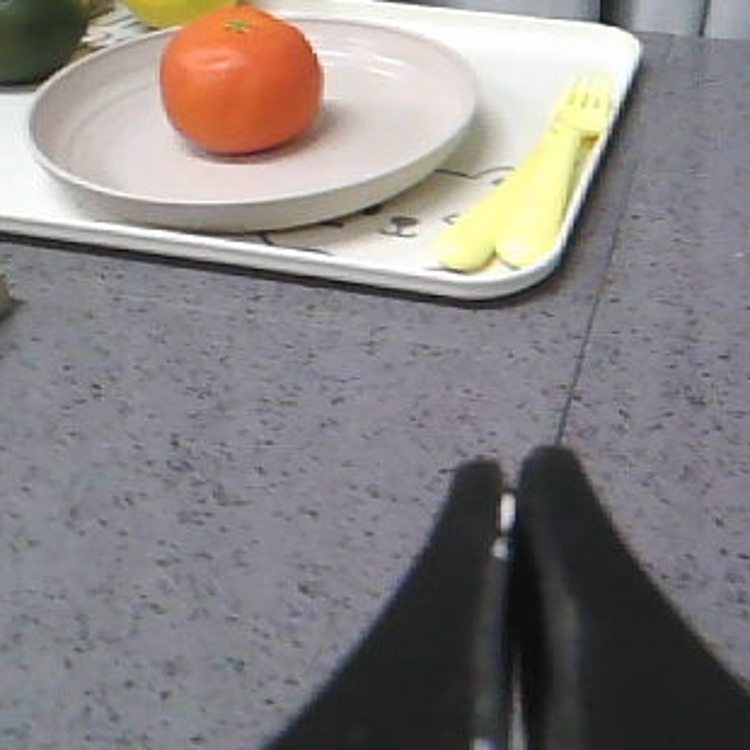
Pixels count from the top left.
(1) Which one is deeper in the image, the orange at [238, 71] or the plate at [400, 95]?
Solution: The plate
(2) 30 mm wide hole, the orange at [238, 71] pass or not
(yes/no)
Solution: No
